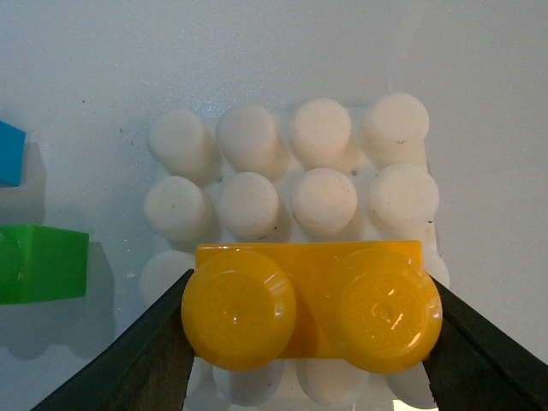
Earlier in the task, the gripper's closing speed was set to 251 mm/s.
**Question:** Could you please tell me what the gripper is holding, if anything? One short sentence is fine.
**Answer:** The gripper is holding a yellow-orange toy brick with two round studs.

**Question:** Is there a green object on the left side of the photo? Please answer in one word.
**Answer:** Yes

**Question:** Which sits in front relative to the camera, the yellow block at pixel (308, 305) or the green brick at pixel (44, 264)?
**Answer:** The yellow block.

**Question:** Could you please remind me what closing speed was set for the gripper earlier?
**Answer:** 251 mm/s

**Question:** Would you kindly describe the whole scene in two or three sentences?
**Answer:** A dark gripper holds a yellow-orange two-stud brick above a white piece covered in round studs. The white piece rests on a pale, smooth surface. Parts of a green brick and a blue object can be seen at the left edge.

